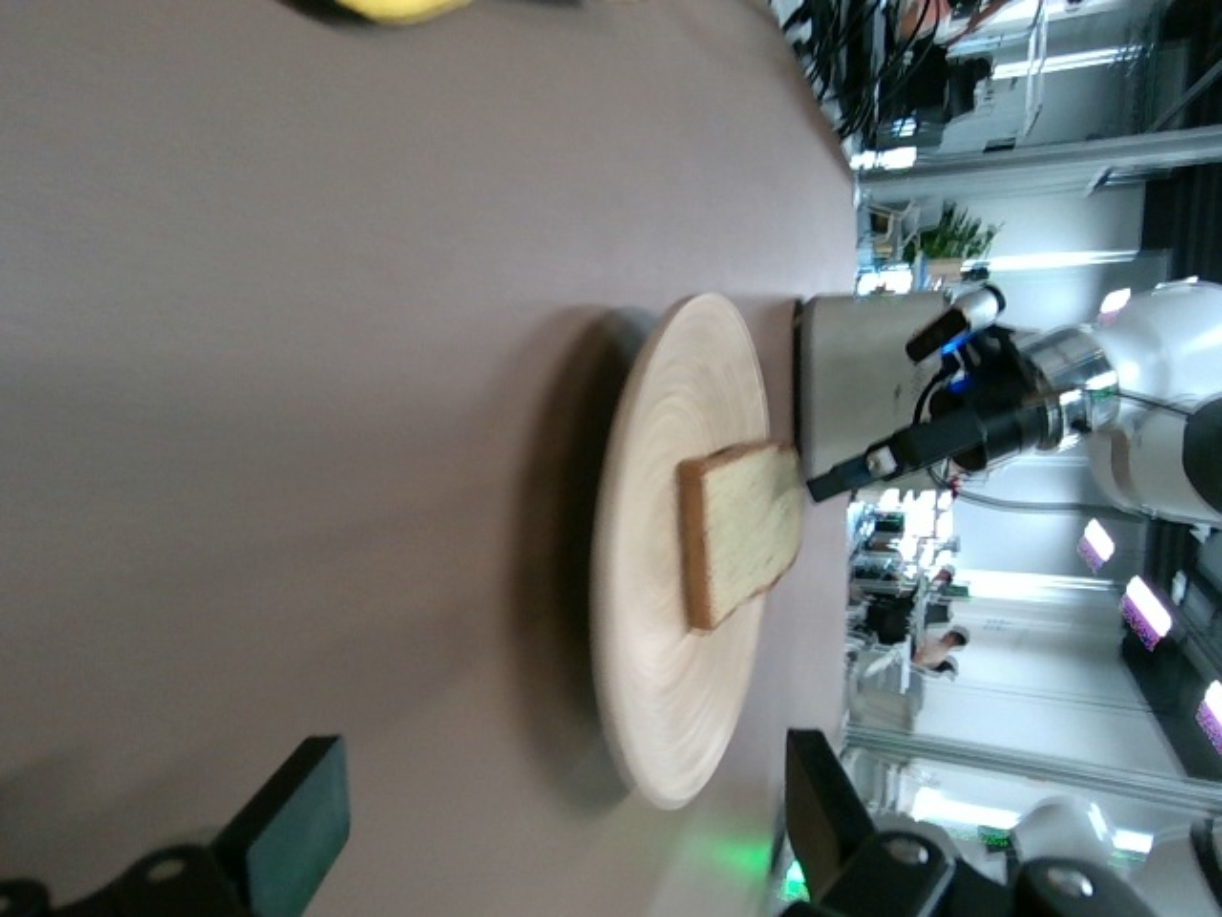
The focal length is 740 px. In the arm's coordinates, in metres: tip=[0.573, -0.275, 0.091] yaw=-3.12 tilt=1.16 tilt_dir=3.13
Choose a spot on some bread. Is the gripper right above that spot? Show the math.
Bread: at (739, 495)
Where the gripper would land: (260, 681)
Gap right in the image ≈ 0.377 m
Gap up in the image ≈ -0.004 m
Image right, in the arm's axes = (cos(yaw), sin(yaw)) = (cos(-3.12), sin(-3.12)) = (-1.000, -0.022)
Image up, in the arm's axes = (-sin(yaw), cos(yaw)) = (0.022, -1.000)
Move = gap right · image right + gap up · image up = 0.377 · (-1.000, -0.022) + (-0.004) · (0.022, -1.000) = (-0.377, -0.004) m
New position = tip + move = (0.573, -0.275) + (-0.377, -0.004) = (0.196, -0.279) m
Distance to move = √((-0.377)² + (-0.004)²) = 0.377 m
Lined up (within 0.02 m)? 0.377 ≥ 0.02, so no
